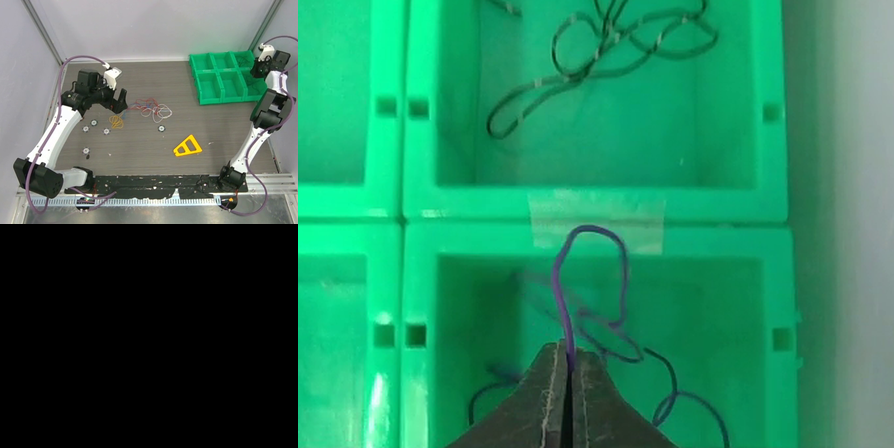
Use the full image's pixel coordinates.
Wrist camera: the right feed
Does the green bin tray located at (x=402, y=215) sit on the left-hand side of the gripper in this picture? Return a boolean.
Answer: true
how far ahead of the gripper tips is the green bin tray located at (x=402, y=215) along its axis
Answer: 4.9cm
